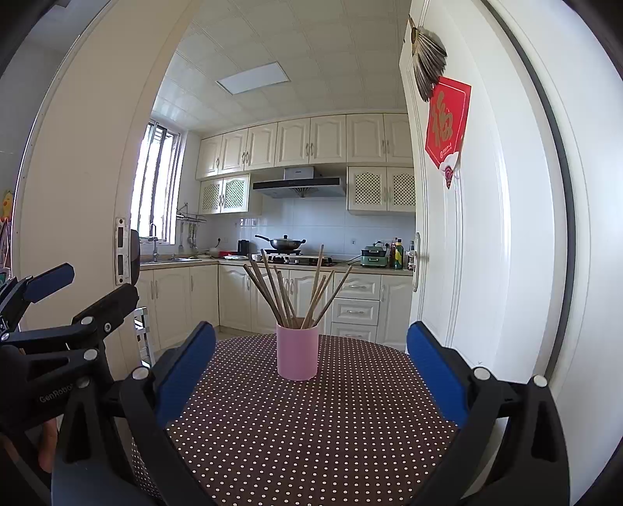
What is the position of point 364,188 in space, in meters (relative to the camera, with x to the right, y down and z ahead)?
(0.493, -0.600, 2.107)

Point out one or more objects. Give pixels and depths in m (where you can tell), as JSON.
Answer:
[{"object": "wok", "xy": [286, 243], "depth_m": 2.320}, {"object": "range hood", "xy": [298, 186], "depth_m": 2.143}, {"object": "chopsticks", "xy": [284, 299]}, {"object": "cup", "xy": [297, 352], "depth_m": 0.390}]

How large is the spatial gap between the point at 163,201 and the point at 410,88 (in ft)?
8.09

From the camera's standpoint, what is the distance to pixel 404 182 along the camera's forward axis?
200.4cm

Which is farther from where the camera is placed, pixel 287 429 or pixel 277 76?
pixel 277 76

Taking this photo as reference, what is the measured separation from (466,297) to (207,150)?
2863 millimetres

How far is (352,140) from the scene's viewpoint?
2.03m

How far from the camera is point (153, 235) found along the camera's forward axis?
2015 mm

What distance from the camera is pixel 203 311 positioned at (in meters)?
2.05

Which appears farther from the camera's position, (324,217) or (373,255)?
(324,217)

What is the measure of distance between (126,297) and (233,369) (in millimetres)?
367

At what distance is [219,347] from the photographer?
50.4 cm

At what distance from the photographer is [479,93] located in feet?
1.12

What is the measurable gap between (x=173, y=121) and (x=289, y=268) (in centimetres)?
205.2

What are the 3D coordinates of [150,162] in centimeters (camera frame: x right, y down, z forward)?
(-164.6, -94.2, 195.1)

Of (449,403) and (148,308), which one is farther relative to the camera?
(148,308)

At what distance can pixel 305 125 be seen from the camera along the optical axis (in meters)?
2.14

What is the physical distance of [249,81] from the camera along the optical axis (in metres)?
1.54
